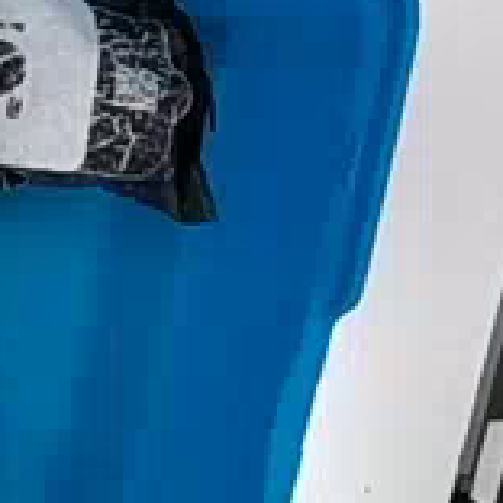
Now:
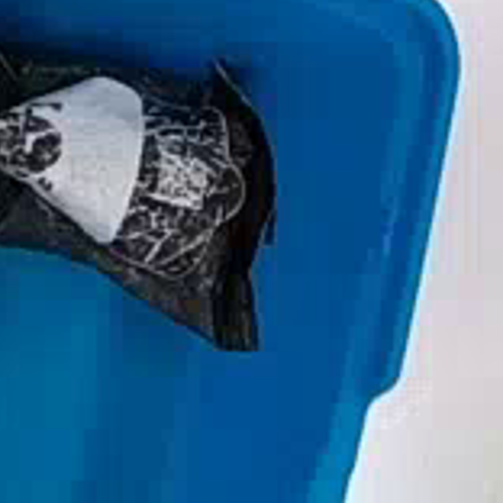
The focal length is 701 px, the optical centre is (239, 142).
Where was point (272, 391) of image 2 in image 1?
[247, 313]
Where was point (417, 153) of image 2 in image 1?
[379, 96]
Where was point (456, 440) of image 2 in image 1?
[417, 371]
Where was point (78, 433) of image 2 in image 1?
[71, 353]
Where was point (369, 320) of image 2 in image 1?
[334, 247]
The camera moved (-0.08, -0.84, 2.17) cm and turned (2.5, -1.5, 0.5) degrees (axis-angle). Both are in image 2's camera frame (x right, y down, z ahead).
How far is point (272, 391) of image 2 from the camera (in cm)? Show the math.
Same point in image 1: (247, 313)
Lens distortion: small
Corrected for the turn = (247, 313) rotated by (-2.5, 1.5, -0.5) degrees = (267, 346)
Shift in y = 346 - 391 = -45 px
Pixels from centre = 346 - 142 = 204 px
Depth = (focal length * move down - pixels from centre * move ahead) / shift = (701 * (-0.84) - 204 * 2.17) / (-45) = (-588.84 - 442.68) / (-45) = -1031.52 / (-45) = 22.9 cm
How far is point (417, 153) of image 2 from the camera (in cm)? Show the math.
Same point in image 1: (379, 96)
Lens distortion: small
Corrected for the turn = (379, 96) rotated by (-2.5, 1.5, -0.5) degrees = (398, 125)
Shift in y = 125 - 153 = -28 px
Pixels from centre = 125 - 142 = -17 px
Depth = (focal length * move down - pixels from centre * move ahead) / shift = (701 * (-0.84) - (-17) * 2.17) / (-28) = (-588.84 - (-36.89)) / (-28) = -551.95 / (-28) = 19.7 cm
